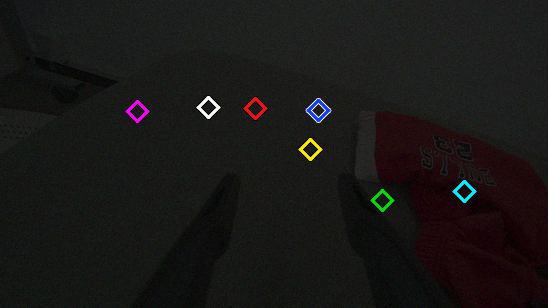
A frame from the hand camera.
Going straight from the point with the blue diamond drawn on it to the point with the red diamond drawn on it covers 8.1 centimeters.
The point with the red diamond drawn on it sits 29.0 centimeters from the camera.
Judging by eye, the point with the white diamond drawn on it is 27.9 centimeters from the camera.
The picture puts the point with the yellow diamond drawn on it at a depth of 24.9 centimeters.
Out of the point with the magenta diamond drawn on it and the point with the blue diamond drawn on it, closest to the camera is the point with the magenta diamond drawn on it.
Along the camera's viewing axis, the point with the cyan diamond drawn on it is 19.0 centimeters out.
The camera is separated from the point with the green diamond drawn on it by 21.3 centimeters.
